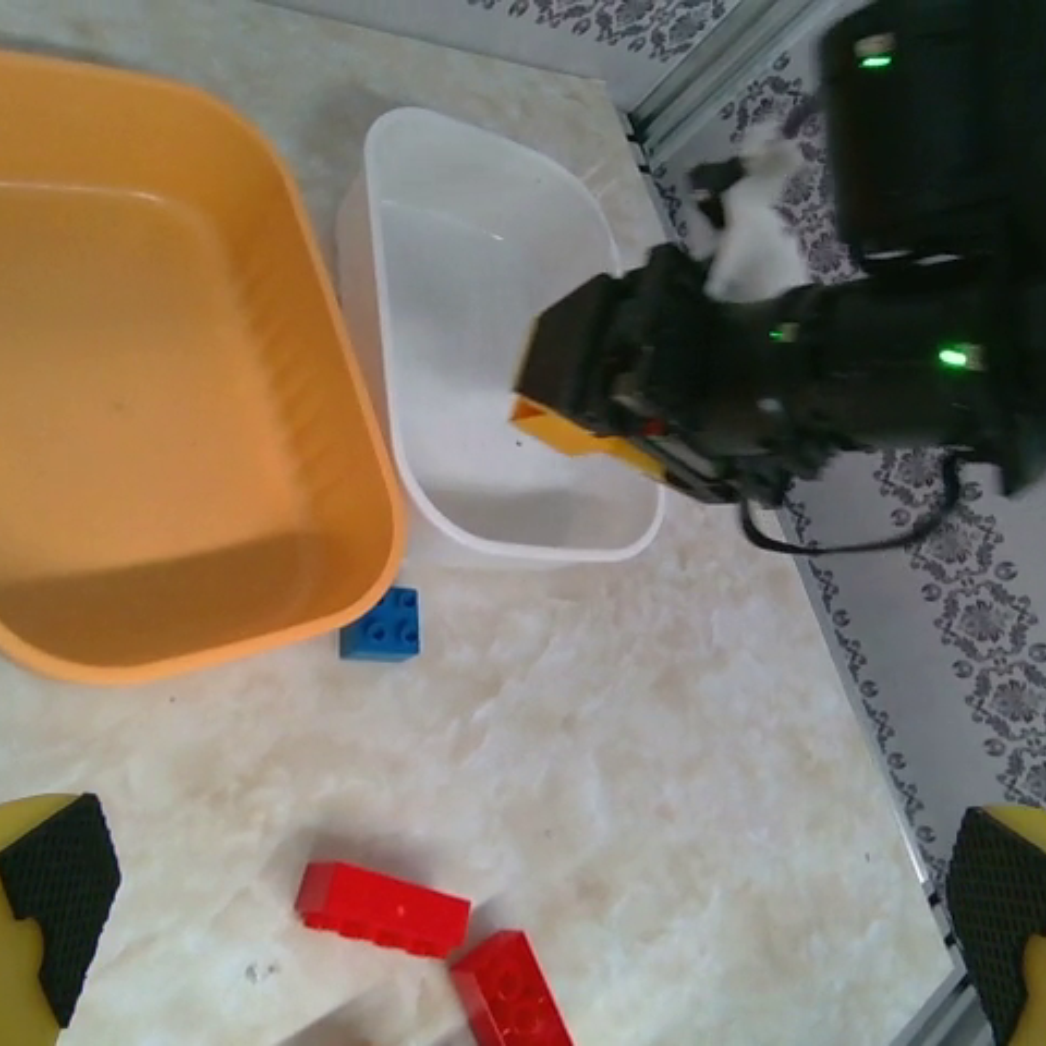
- When handing tools across in bottom-to-top image order, which of the blue lego located at <386, 633> or the red lego located at <356, 903> passes over last?
- the blue lego
- When adding a border on one side to centre the red lego located at <356, 903>, which side is left without a border, right or left?
- right
- For a person standing where the camera is and facing the same way, which hand, left or right, is nearer to the red lego located at <356, 903>?
- left
- With a gradient filter shading the upper part of the frame, which of the red lego located at <356, 903> or the blue lego located at <386, 633> receives heavier shading?
- the blue lego
